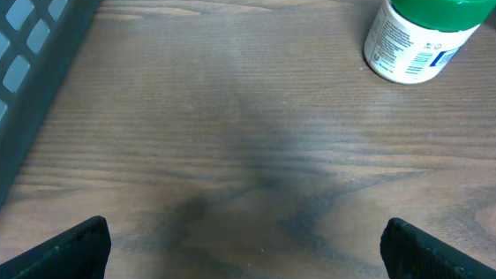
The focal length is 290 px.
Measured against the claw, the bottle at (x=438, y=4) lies right.
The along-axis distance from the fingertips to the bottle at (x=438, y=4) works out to 12.5 cm.
